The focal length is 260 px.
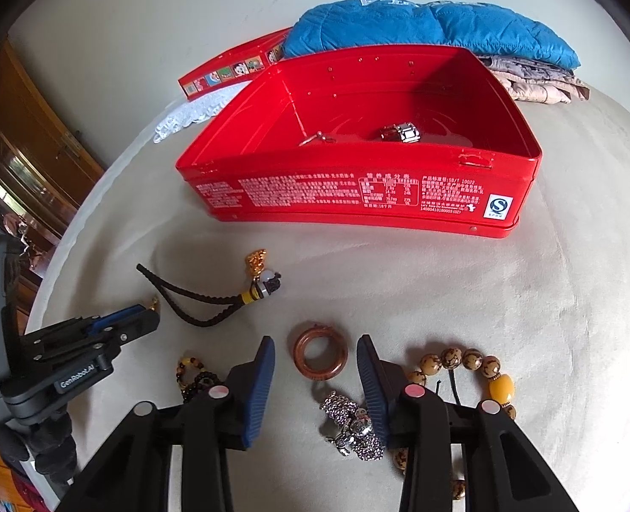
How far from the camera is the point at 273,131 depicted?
0.948 ft

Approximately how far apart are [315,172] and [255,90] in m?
0.195

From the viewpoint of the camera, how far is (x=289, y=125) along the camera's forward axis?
287mm

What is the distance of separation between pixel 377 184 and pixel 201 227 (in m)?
0.166

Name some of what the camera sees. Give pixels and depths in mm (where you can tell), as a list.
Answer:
- wooden bead bracelet [473,364]
- silver watch [401,133]: 188 mm
- open red tin [358,155]: 127 mm
- brown wooden ring [321,356]
- wooden cabinet [26,126]
- blue padded jacket [426,25]

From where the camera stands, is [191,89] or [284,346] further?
[191,89]

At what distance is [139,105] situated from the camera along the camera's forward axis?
0.746 meters

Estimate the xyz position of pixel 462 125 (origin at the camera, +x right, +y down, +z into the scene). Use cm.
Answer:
(14.8, -13.5, 21.0)

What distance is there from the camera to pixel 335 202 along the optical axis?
16.5cm

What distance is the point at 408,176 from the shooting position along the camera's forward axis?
0.423ft

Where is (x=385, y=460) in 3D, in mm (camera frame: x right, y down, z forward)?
(36, 101, 97)

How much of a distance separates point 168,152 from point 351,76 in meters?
0.325

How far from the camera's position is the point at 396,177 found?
13.2 cm

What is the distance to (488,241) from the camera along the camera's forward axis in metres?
0.143

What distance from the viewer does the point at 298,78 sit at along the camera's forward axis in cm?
29.3

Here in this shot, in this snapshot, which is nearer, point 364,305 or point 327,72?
point 364,305

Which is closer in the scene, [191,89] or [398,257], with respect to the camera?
[398,257]

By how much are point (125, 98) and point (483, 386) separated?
4.211 ft
